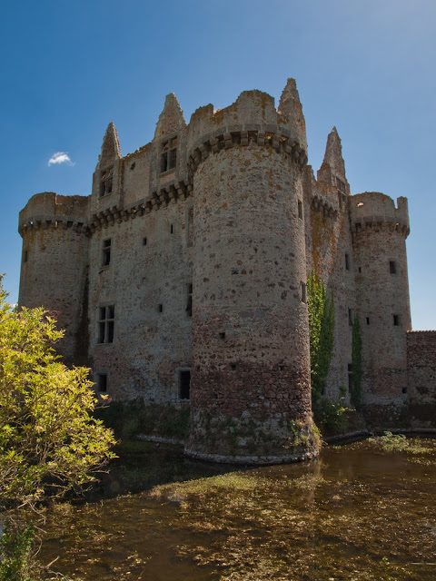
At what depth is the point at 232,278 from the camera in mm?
13609

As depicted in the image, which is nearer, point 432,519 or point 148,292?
point 432,519

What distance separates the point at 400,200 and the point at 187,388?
50.2 ft

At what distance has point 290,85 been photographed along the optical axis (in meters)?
16.9

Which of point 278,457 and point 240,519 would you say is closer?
point 240,519

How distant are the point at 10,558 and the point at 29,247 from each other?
21.0m

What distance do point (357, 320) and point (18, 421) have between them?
18.1 m

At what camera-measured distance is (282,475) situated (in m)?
10.9

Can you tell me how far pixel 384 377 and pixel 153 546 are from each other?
55.2 feet

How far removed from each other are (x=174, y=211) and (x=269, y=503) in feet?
43.4

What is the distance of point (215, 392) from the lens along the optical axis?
42.8ft

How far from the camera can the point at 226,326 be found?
13.4 m

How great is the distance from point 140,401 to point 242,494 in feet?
32.9

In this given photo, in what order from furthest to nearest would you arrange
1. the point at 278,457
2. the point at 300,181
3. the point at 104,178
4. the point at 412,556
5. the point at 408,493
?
the point at 104,178 → the point at 300,181 → the point at 278,457 → the point at 408,493 → the point at 412,556

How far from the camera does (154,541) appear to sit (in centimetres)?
693

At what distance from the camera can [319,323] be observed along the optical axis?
17.8 meters

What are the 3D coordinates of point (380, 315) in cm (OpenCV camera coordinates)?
(803, 124, 2155)

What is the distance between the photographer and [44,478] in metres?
11.4

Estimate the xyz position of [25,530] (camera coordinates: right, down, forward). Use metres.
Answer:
(-2.35, 2.94, 5.32)

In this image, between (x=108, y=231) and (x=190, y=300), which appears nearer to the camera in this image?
(x=190, y=300)

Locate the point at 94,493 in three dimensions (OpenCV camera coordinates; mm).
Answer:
(-2770, 4568, 9789)

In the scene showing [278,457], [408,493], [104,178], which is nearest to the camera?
[408,493]

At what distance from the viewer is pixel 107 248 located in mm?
22125
